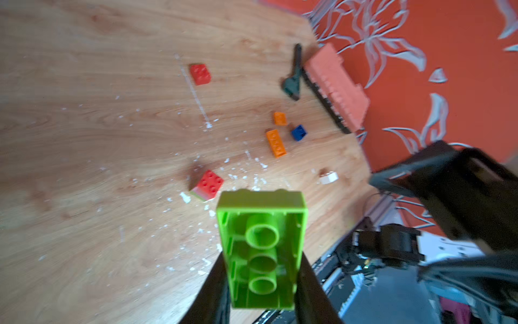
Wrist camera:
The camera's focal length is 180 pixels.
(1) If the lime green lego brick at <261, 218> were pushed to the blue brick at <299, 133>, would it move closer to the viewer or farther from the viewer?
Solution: farther
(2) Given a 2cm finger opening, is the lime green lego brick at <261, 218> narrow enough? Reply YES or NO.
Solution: NO
